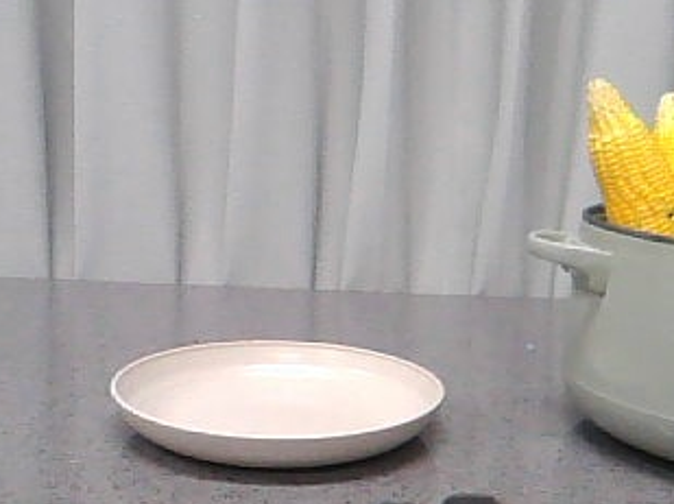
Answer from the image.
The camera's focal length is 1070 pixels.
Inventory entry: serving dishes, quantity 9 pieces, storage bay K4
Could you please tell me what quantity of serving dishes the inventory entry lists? The entry lists 9 pieces.
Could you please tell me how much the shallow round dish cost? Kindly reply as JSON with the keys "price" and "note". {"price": null, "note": "The price can't be told from the photo."}
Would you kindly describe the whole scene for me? An empty, pale, shallow dish sits on a speckled grey surface. To its right, partly out of view, is a light grey-green pot with yellow corn sticking out of the top. Pale grey curtains hang in the background.
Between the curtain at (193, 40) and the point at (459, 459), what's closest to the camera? point at (459, 459)
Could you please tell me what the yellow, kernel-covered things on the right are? Ears of corn
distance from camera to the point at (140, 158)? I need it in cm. 104.2
